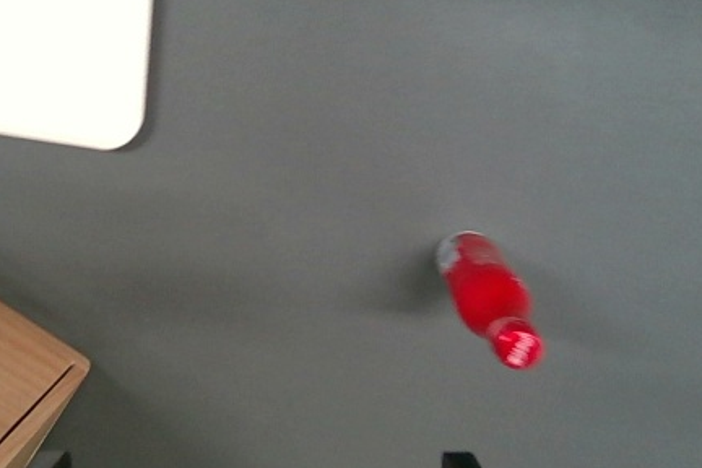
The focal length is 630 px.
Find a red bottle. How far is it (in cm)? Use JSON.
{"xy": [488, 293], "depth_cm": 44.0}
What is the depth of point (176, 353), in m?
0.618
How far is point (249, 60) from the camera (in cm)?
53.3
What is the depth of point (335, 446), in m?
0.636
